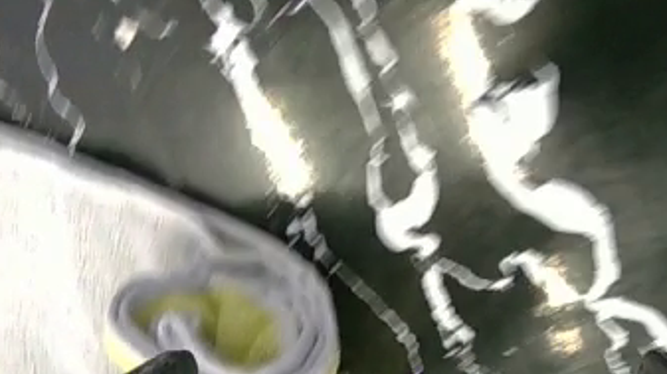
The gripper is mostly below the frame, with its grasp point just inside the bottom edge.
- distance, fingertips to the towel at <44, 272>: 21 centimetres
